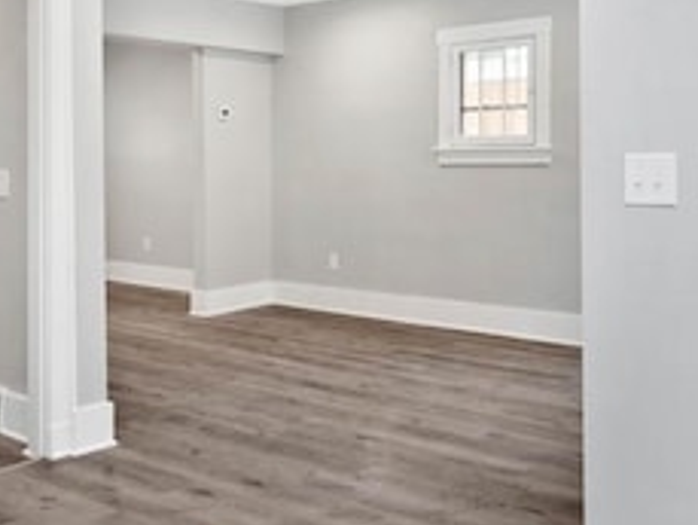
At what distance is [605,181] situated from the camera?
2.13 meters

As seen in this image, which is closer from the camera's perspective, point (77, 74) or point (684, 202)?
point (684, 202)

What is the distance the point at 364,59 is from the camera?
22.3ft

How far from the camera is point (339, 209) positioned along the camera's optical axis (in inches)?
281

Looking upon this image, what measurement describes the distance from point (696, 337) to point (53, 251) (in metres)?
2.59

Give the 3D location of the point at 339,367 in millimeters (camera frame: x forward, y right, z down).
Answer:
(5318, -46, 599)

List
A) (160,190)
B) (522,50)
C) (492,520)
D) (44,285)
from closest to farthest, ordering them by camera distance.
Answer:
(492,520)
(44,285)
(522,50)
(160,190)

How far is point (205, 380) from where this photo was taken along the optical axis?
5.06 m

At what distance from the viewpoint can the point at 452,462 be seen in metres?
3.64

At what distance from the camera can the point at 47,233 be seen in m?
3.67

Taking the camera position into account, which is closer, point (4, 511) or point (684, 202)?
point (684, 202)

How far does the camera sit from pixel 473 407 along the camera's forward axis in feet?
14.6

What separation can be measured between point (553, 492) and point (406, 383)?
173 centimetres

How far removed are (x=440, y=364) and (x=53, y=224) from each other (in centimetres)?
254

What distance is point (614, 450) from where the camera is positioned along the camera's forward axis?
2.18 m

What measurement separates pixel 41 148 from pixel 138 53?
5338mm

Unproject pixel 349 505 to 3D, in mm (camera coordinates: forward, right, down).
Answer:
(3198, 5, 831)

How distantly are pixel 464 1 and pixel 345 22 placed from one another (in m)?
1.09

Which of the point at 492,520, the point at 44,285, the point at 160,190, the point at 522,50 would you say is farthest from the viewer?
the point at 160,190

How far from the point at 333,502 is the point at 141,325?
12.6 feet

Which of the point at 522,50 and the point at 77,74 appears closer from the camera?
the point at 77,74

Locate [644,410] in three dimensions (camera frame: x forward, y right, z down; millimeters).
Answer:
(2124, 700, 343)

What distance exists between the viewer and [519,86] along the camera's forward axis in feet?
19.7
